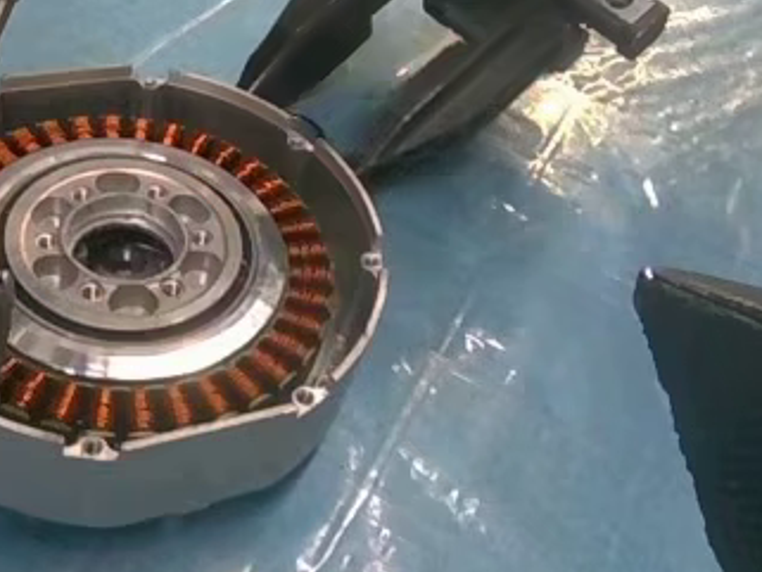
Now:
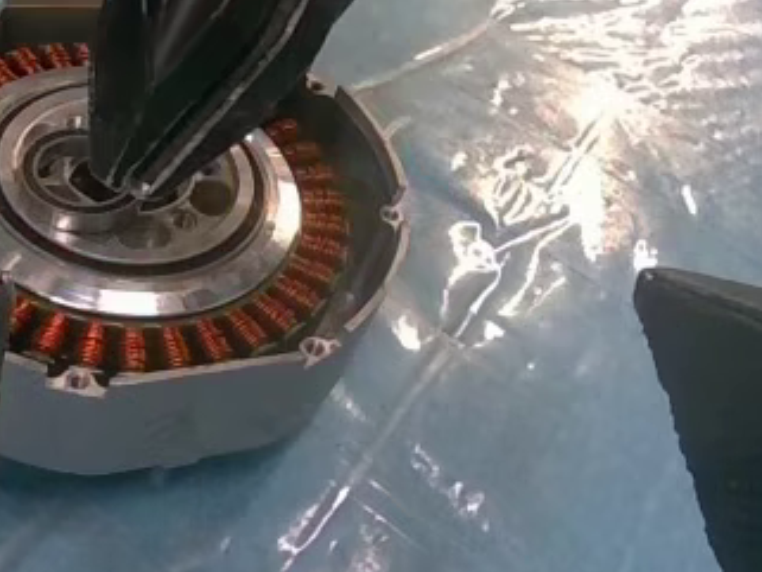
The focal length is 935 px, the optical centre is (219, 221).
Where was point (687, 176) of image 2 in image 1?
[647, 170]
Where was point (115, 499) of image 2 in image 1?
[144, 539]
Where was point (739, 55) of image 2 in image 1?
[690, 43]
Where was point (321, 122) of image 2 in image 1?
[302, 177]
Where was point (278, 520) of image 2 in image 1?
[294, 543]
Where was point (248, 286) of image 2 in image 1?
[241, 342]
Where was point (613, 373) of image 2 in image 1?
[590, 371]
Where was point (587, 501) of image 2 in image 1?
[574, 495]
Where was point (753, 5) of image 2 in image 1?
out of view
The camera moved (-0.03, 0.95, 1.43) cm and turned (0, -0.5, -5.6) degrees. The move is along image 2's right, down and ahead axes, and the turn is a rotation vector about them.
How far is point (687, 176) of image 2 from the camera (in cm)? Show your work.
Match in image 1: (647, 170)
Lens distortion: small
Without the rotation = (647, 170) rotated by (0, 0.5, 5.6) degrees = (660, 212)
Shift in y = 212 - 176 = 36 px
Pixels from centre = 212 - 221 = -9 px
Depth = (focal length * move down - pixels from centre * move ahead) / shift = (935 * 0.95 - (-9) * 1.43) / 36 = (888.25 - (-12.87)) / 36 = 901.12 / 36 = 25.0 cm
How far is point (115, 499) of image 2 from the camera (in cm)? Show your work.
Match in image 1: (144, 539)
Lens distortion: small
Without the rotation = (144, 539) rotated by (0, 0.5, 5.6) degrees = (122, 530)
Shift in y = 530 - 499 = 31 px
Pixels from centre = 530 - 221 = 309 px
Depth = (focal length * move down - pixels from centre * move ahead) / shift = (935 * 0.95 - 309 * 1.43) / 31 = (888.25 - 441.87) / 31 = 446.38 / 31 = 14.4 cm
